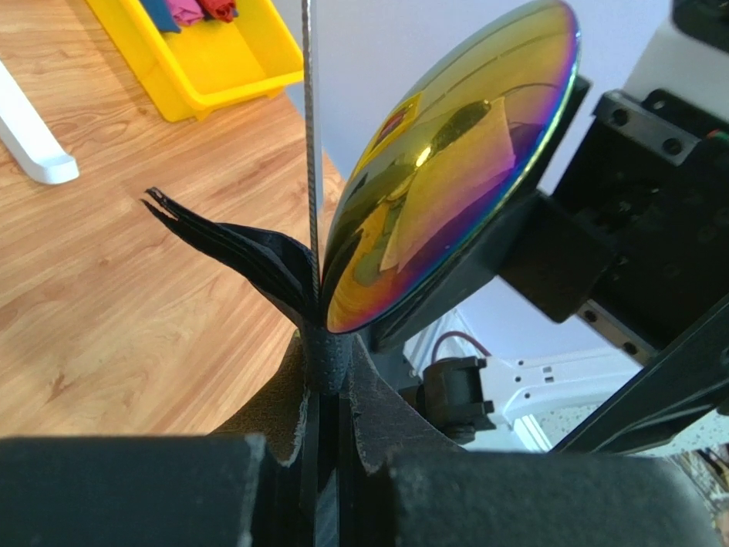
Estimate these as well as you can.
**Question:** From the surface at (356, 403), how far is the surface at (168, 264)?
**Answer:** 42.0 cm

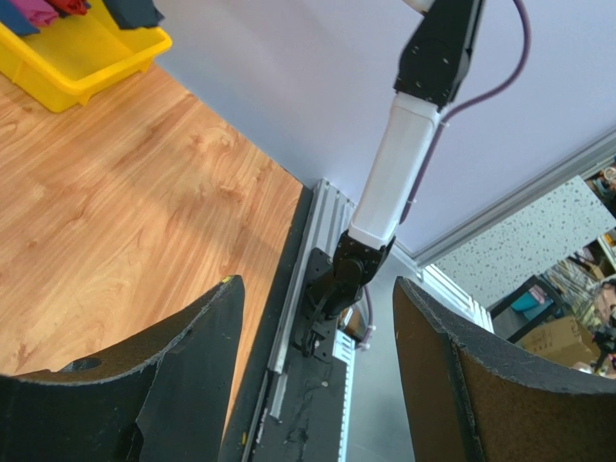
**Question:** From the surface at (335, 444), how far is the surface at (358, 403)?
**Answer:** 8.2 cm

